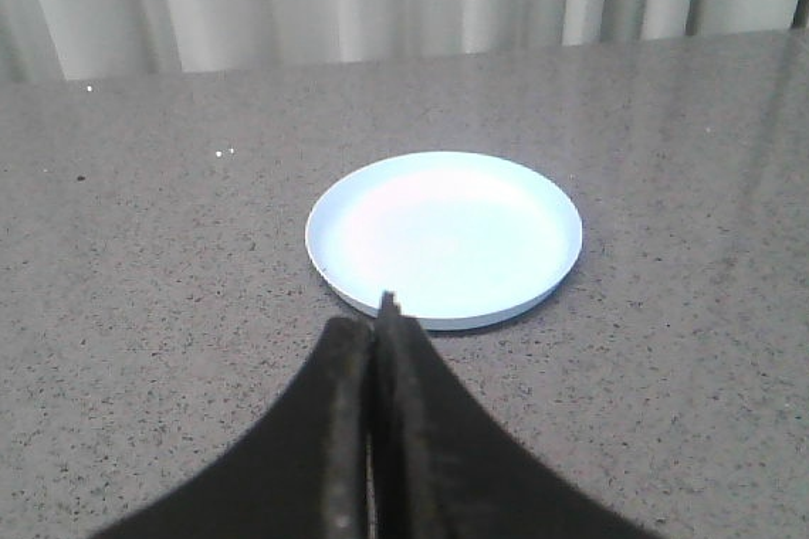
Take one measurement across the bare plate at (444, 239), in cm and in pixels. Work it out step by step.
Real size ≈ 18.0 cm
Edges: (305, 241), (582, 241)
Apparent size = 582 - 305 = 277 px
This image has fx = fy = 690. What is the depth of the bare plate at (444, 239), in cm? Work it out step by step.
Distance from the camera = focal length × real size / apparent size = 690 × 18.0 / 277 = 44.8 cm
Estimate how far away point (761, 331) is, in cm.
39.6
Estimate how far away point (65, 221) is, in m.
0.54
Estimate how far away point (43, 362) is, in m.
0.42
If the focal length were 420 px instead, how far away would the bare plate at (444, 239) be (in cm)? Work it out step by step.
Distance from the camera = focal length × real size / apparent size = 420 × 18.0 / 277 = 27.3 cm
